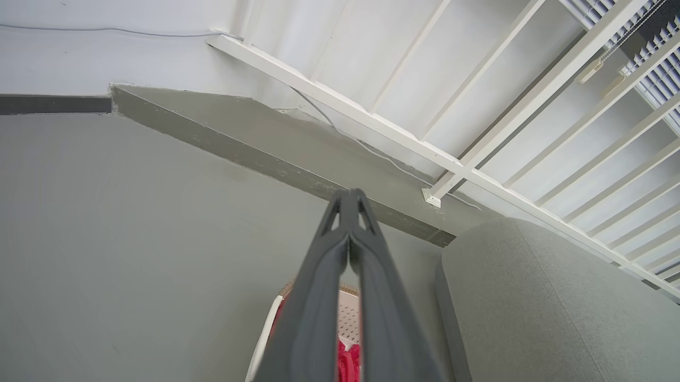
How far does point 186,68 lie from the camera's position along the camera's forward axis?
0.657 m

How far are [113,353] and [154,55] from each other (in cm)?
60.2

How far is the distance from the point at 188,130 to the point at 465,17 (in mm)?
887

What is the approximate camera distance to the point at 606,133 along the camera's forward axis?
86.7 centimetres

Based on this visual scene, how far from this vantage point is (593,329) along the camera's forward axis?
1.311 feet

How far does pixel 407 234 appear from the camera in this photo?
0.877 meters

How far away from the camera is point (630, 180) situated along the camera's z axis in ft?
2.964

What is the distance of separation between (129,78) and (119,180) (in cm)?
25.7

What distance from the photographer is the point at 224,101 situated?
0.767m

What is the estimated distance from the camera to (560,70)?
2.217 feet

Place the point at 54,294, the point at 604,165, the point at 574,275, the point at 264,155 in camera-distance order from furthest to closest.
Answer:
the point at 604,165 → the point at 264,155 → the point at 574,275 → the point at 54,294

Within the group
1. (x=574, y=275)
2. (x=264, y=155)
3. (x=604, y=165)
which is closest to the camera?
(x=574, y=275)

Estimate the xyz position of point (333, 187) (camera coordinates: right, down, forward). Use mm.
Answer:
(-17, 11, 757)

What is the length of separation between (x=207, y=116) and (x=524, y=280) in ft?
2.669

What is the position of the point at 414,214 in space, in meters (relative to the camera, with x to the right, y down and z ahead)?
(0.243, 0.103, 0.850)

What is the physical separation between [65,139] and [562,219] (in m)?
1.619

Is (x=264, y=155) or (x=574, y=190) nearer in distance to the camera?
(x=264, y=155)

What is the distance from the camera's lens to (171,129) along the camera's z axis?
652 mm

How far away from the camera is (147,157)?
58.9cm

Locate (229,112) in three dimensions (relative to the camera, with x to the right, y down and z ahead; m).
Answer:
(-0.315, -0.203, 0.739)

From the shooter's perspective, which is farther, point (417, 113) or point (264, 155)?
point (417, 113)

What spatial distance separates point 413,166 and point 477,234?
505mm

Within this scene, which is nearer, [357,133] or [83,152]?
[83,152]
